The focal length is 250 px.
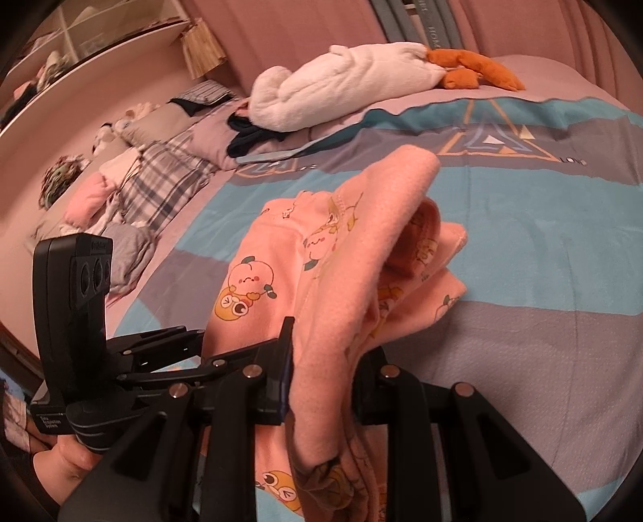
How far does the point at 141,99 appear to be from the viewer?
0.962m

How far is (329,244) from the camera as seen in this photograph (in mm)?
138

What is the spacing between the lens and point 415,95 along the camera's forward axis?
16.81 inches

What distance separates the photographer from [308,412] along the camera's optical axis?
6.7cm

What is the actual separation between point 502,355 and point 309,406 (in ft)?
0.553

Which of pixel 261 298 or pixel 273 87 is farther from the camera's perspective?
pixel 273 87

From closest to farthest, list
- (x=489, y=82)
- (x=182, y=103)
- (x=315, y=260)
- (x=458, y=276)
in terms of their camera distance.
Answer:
1. (x=315, y=260)
2. (x=458, y=276)
3. (x=489, y=82)
4. (x=182, y=103)

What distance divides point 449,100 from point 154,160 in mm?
1006

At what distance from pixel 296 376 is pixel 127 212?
93.7cm

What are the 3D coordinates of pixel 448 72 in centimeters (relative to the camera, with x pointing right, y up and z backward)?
(33.7, 51.4, -45.1)

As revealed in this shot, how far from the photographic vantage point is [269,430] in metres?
0.077

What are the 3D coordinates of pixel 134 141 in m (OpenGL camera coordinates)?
(-1.009, 0.655, -0.918)

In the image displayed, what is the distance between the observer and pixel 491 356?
0.498 ft

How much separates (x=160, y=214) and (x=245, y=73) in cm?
115.8

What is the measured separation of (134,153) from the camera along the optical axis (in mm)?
719

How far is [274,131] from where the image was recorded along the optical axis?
648mm

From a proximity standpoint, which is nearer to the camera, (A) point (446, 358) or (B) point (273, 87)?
(A) point (446, 358)

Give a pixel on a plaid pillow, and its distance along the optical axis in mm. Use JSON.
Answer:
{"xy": [160, 180], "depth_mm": 750}
